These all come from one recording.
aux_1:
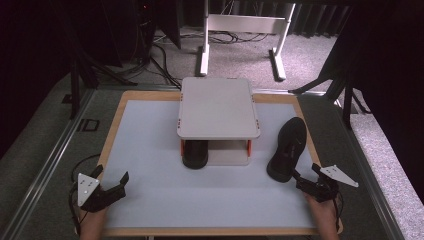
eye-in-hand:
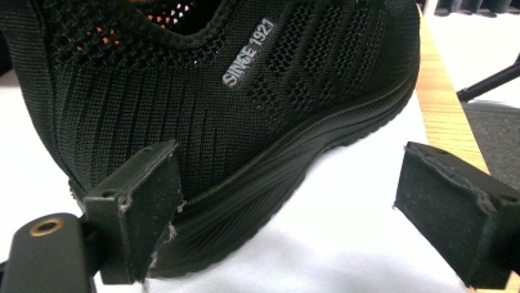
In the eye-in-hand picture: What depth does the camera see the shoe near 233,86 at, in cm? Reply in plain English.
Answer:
The depth is 11.8 cm.
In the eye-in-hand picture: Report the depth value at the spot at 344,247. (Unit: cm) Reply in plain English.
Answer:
Roughly 12.7 cm.
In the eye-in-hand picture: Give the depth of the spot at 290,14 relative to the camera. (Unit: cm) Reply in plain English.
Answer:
That's 13.1 cm.
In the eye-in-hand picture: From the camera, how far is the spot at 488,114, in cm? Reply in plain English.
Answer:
It's 110.6 cm away.
